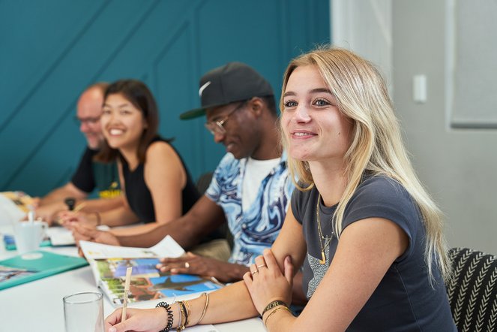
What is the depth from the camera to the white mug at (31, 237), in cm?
202.9
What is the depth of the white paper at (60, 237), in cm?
226.2
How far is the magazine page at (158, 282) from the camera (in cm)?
154.0
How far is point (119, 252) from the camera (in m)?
1.829
